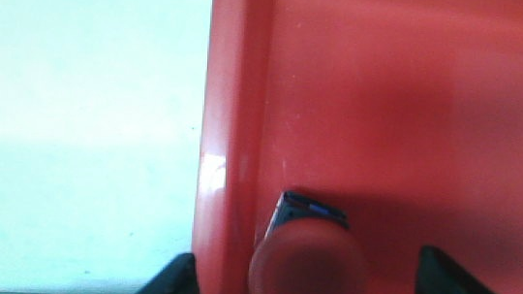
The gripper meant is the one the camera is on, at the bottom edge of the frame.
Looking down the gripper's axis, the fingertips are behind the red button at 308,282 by 2.4 cm.
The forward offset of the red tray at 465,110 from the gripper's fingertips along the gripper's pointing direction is 11.9 cm.
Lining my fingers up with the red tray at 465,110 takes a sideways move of 7.0 cm right.
